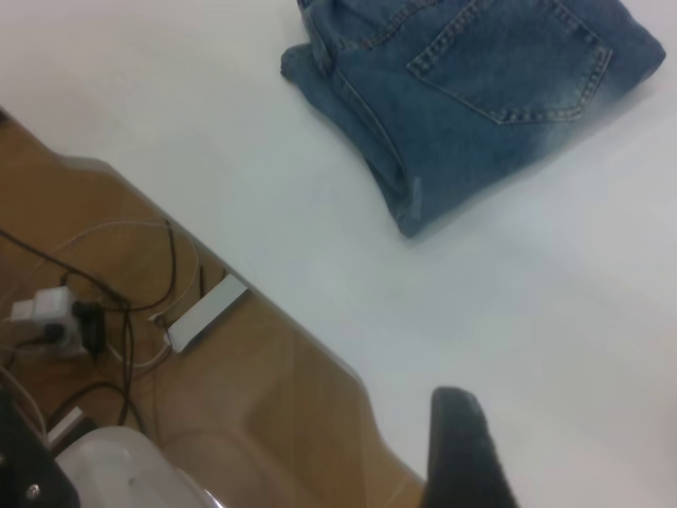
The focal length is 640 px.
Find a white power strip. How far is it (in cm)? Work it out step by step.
Pixel: (205, 313)
Endpoints: (195, 302), (215, 324)
Apparent span = √((215 − 195)² + (324 − 302)²) = 30 px
Real span ≈ 7.3 cm
Distance = focal length × real span / apparent span = 640 × 7.3 / 30 = 155.7 cm
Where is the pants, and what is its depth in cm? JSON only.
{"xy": [475, 95], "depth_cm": 50.1}
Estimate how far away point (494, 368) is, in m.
0.441
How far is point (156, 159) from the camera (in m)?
0.586
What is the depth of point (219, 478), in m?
1.376
